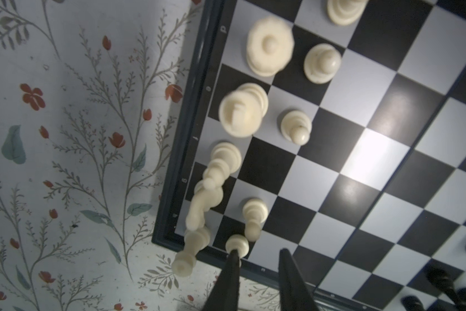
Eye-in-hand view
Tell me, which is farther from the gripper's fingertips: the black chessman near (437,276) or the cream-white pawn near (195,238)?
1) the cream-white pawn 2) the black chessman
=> 2
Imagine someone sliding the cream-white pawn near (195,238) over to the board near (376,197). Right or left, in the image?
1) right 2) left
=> 1
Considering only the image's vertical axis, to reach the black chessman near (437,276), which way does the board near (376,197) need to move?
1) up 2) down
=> 2
